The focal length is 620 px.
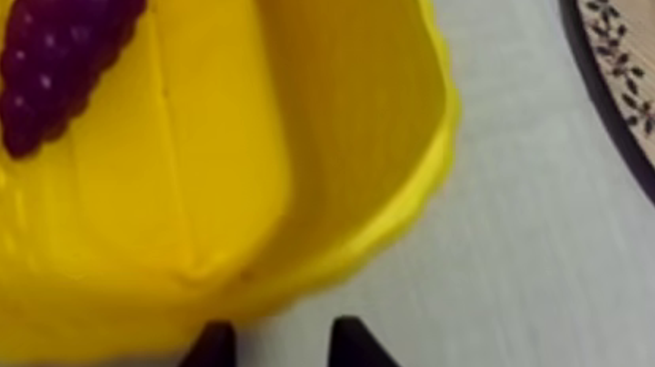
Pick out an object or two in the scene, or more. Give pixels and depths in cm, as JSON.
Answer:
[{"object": "yellow basket", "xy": [367, 103], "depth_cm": 22.7}]

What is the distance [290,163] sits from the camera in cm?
27.8

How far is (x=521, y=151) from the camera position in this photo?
0.284m

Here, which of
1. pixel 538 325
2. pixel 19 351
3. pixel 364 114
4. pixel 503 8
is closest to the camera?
pixel 19 351

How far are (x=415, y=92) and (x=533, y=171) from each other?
4.85 inches

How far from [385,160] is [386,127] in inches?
0.56

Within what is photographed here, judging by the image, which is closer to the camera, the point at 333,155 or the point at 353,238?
the point at 353,238

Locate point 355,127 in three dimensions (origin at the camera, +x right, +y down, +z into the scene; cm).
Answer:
(1.1, -2.2, 24.2)

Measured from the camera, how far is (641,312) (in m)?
0.267

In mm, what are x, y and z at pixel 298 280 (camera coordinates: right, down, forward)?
(-7, 24, 153)

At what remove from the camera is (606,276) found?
0.888 feet

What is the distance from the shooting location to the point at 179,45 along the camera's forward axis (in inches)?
11.41

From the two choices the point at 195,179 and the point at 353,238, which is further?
the point at 195,179

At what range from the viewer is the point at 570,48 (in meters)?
0.298

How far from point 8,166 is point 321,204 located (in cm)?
14.4

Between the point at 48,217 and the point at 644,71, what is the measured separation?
0.305 metres

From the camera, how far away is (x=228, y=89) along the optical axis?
285 millimetres

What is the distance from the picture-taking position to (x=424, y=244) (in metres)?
0.272
